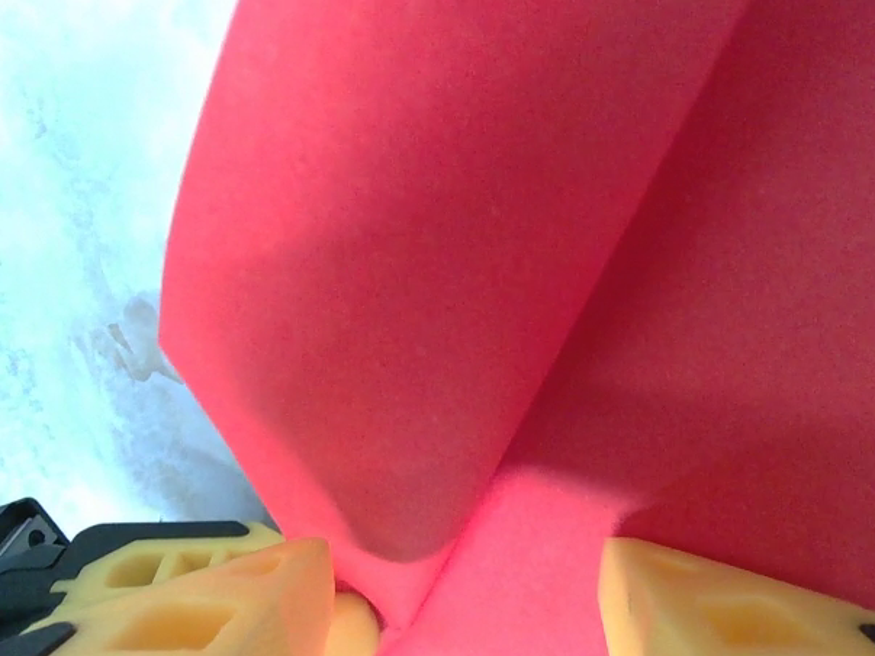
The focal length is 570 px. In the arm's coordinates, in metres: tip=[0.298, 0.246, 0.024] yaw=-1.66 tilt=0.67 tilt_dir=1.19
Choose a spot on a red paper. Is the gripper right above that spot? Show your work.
Red paper: pixel (759, 447)
Where the gripper would land: (496, 540)
Error right in the image: about 0.037 m
Error up in the image: about 0.023 m
Image right, in the arm's axes = (cos(yaw), sin(yaw)) = (cos(-1.66), sin(-1.66)) = (-0.089, -0.996)
Image up, in the arm's axes = (-sin(yaw), cos(yaw)) = (0.996, -0.089)
Move = error right * image right + error up * image up = 0.037 * (-0.089, -0.996) + 0.023 * (0.996, -0.089) = (0.020, -0.039) m
Goal = tip + move = (0.298, 0.246) + (0.020, -0.039) = (0.318, 0.207) m
Length of the move = sqrt(0.020^2 + (-0.039)^2) = 0.044 m
Lined up (within 0.02 m)? 0.044 >= 0.02, so no
